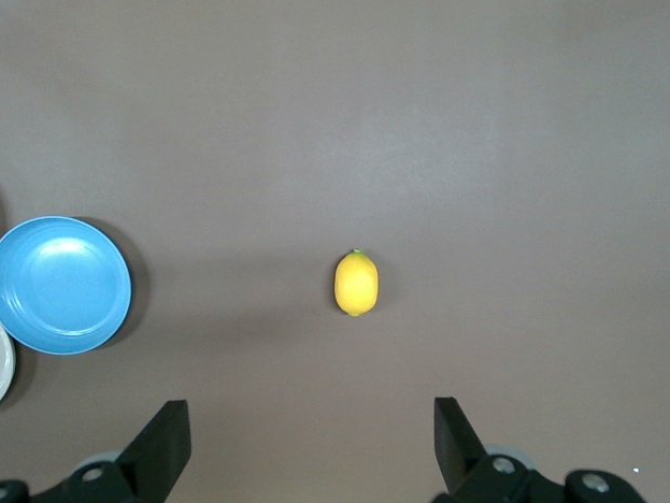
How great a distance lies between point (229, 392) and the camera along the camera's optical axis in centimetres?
63.2

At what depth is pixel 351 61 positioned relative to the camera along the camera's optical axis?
1.885 feet

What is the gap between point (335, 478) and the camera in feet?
2.13

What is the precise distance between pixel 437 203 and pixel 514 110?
17.0cm

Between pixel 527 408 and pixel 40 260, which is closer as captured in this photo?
pixel 40 260

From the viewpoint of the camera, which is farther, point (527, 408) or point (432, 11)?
point (527, 408)

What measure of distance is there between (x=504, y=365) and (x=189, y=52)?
645mm

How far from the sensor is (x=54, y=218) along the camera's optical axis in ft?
1.92

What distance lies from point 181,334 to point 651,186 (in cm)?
72.7

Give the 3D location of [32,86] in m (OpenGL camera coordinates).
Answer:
(-0.416, 0.228, -0.575)

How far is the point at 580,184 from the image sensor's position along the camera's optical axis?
1.961ft

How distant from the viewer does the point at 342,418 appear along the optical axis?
0.64 meters

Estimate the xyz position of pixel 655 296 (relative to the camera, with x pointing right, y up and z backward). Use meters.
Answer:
(0.487, -0.068, -0.619)

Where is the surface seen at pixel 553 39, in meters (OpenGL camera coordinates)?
(0.305, 0.297, -0.573)

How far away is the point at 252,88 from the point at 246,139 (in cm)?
6.9

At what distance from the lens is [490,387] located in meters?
0.63

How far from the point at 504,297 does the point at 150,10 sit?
0.64 metres

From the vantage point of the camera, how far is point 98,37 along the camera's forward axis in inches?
22.34

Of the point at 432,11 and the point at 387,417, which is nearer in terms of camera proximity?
the point at 432,11

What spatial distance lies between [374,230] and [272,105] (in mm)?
226

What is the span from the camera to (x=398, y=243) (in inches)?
23.88
